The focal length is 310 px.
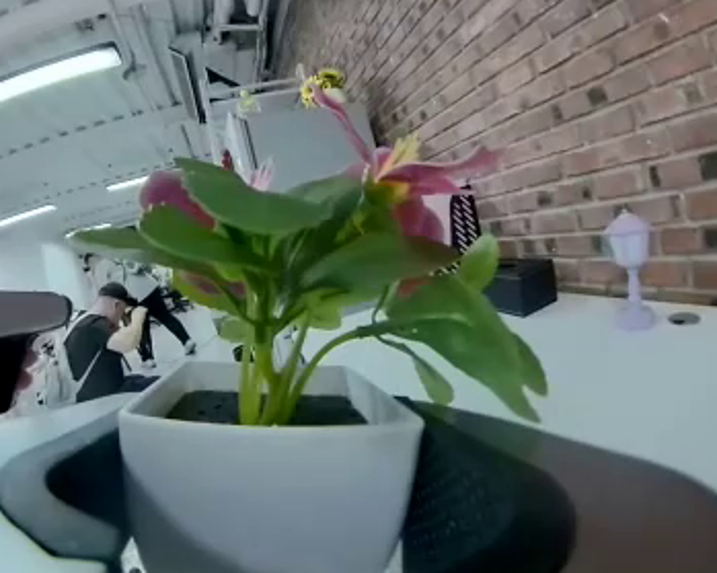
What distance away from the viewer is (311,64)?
5.275 ft

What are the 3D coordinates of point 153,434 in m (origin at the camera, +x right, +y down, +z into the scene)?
(-0.052, 0.042, 0.069)

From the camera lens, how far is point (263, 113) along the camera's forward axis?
1001 mm

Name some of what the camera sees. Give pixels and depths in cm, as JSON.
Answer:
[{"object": "small white square pot", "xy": [268, 489], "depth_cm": 7.7}]

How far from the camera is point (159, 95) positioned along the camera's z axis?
2495 millimetres

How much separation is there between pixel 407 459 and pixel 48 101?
383.0 centimetres

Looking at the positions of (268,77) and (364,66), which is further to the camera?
(268,77)

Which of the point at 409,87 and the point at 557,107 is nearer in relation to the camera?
the point at 557,107

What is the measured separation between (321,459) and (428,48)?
1.127 m

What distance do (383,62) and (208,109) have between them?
0.991 meters

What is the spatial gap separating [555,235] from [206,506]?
865 mm

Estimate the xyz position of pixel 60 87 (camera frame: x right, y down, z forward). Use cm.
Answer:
(-267.6, -181.3, 162.9)

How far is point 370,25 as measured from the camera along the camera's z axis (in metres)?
1.012

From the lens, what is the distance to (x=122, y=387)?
135.9 cm

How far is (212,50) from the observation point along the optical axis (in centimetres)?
177.3

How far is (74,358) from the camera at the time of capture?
118.0 centimetres

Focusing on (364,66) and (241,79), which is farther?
(241,79)

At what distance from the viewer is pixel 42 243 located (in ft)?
12.527
